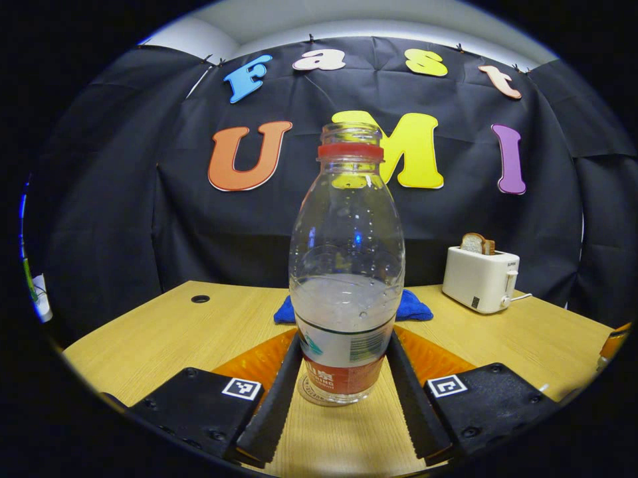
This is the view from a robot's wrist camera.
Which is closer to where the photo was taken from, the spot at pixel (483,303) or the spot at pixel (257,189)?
The spot at pixel (483,303).
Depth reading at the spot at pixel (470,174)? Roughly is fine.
0.51 meters.
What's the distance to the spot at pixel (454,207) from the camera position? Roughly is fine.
0.52 meters.
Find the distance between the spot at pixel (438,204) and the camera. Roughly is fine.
0.52 meters.
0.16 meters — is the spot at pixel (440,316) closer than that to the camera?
Nope.
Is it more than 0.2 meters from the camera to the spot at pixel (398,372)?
Nope.
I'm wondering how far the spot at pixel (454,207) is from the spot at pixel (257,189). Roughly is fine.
0.58 meters.
